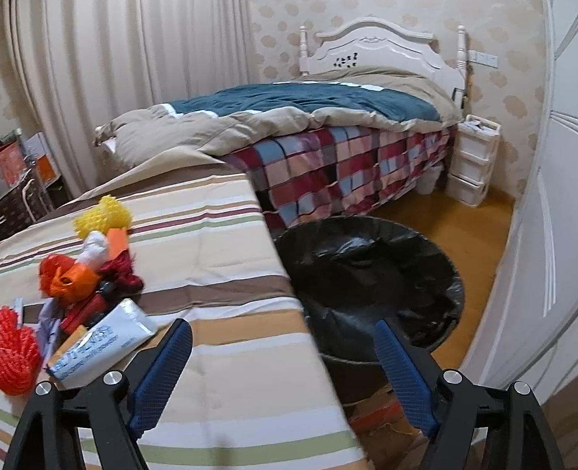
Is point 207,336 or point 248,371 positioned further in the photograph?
point 207,336

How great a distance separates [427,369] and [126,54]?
2.301 metres

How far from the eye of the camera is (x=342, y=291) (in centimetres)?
43.1

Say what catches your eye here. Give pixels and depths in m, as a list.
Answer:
- black-lined bin [371, 285]: 0.427 m

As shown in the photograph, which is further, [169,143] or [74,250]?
[169,143]

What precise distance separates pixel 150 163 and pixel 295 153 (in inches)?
14.73

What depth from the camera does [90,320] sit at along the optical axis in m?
0.180

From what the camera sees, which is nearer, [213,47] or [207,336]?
[207,336]

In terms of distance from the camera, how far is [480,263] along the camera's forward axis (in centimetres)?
111.2

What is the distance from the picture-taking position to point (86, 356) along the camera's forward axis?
13.6 cm

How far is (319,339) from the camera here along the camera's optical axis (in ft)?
1.273

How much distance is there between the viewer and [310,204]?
780 mm

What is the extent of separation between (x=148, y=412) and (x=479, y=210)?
1.978 metres

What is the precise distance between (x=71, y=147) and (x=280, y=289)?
2.074 m

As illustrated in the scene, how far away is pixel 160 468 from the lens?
100mm

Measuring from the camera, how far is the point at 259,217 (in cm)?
31.6

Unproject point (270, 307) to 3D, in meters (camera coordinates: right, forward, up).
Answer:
(-0.014, 0.202, -0.055)

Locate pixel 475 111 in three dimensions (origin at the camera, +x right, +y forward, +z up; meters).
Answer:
(1.361, 1.483, 0.931)
